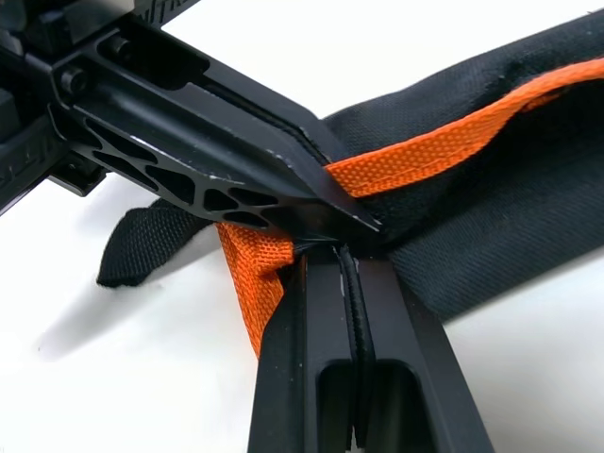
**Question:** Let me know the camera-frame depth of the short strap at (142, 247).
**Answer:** The camera is 11.9 cm from the short strap at (142, 247).

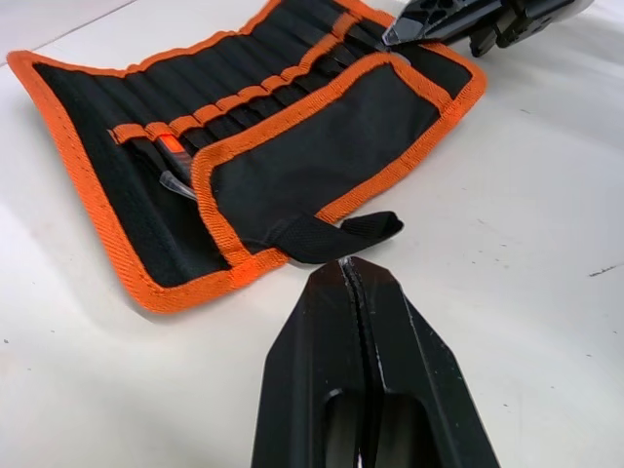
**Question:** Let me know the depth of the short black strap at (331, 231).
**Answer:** The camera is 16.8 cm from the short black strap at (331, 231).

